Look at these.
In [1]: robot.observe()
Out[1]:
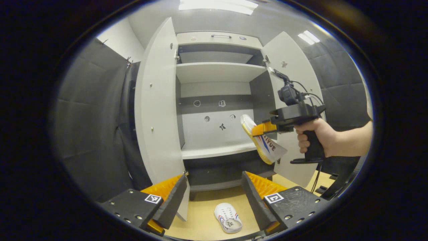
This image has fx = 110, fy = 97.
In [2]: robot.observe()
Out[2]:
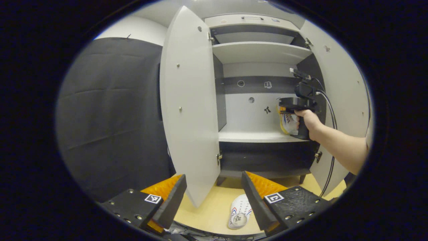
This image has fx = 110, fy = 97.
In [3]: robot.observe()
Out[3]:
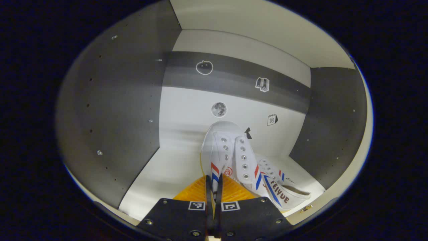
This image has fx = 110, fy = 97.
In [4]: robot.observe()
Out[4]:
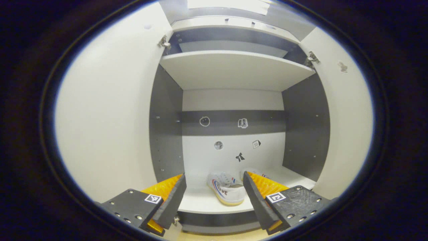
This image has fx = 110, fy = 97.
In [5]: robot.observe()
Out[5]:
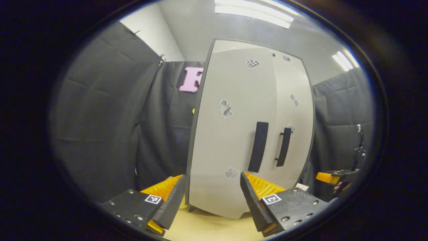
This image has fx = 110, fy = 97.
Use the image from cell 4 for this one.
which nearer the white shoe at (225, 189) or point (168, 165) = white shoe at (225, 189)
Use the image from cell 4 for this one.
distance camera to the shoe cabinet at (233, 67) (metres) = 0.285
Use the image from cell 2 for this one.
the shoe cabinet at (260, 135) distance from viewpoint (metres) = 0.444
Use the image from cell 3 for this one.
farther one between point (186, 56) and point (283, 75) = point (283, 75)
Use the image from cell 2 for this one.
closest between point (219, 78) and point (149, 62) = point (219, 78)
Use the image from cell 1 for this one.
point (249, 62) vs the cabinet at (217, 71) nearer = cabinet at (217, 71)
